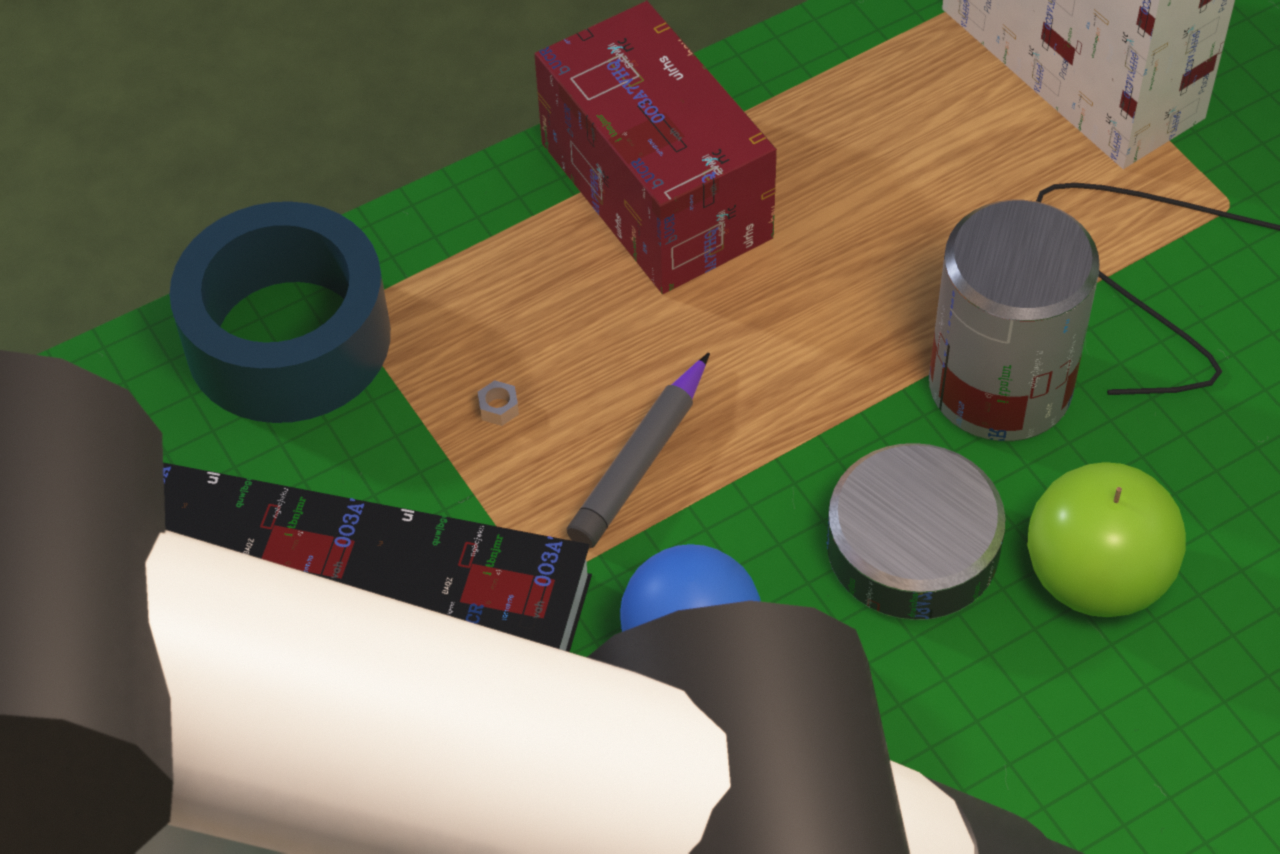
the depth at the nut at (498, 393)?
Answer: That's 1.26 metres.
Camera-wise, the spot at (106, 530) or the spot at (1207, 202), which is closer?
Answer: The spot at (106, 530) sits closer.
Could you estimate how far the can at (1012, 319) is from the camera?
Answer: Roughly 1.15 metres.
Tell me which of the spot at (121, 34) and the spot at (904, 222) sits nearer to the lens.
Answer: I'd say the spot at (904, 222).
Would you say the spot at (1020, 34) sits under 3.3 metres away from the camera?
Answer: yep
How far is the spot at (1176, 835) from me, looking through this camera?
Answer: About 1.12 metres from the camera.
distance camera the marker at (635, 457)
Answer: It's 1.22 metres away.
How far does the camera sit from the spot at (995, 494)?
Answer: About 1.18 metres from the camera.
